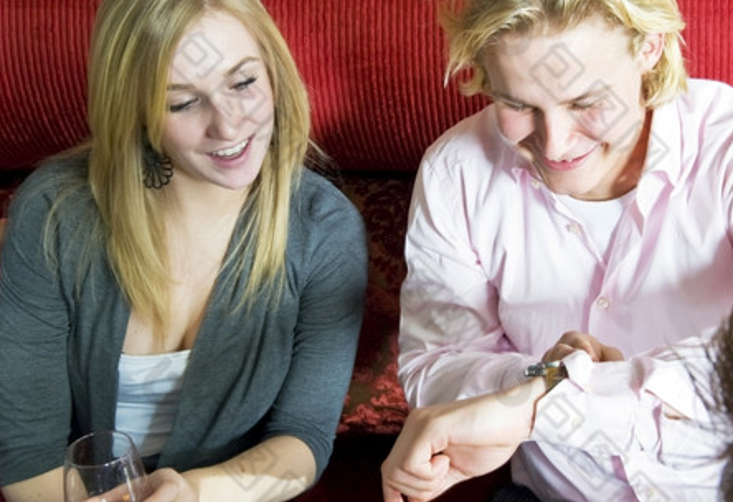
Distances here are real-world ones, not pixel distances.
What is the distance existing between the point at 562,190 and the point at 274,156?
45 centimetres

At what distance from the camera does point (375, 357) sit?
209cm

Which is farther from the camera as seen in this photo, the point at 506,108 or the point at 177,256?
the point at 177,256

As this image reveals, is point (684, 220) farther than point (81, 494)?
Yes

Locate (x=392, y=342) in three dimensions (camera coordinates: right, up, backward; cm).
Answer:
(5, -17, -208)

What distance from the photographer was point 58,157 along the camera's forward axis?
6.01 ft

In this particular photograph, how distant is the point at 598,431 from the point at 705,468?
9.0 inches

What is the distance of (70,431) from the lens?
1879 mm

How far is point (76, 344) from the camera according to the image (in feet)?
5.96

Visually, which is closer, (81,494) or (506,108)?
(81,494)

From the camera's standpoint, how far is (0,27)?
203 cm

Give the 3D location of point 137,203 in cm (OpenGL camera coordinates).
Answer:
(-35, 7, -174)

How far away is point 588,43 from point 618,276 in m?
0.35

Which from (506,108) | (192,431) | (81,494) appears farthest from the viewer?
(192,431)

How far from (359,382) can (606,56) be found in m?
0.88

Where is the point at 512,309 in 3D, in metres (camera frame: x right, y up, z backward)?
(0.22, -0.09, -1.70)

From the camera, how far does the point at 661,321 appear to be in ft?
5.28

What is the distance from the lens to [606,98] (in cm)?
149

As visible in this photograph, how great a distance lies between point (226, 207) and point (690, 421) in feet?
2.55

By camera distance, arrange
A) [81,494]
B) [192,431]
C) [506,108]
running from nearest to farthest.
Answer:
[81,494], [506,108], [192,431]

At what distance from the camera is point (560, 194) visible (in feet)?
5.36

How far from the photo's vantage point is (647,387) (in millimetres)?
1416

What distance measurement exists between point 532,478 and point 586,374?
0.44 m
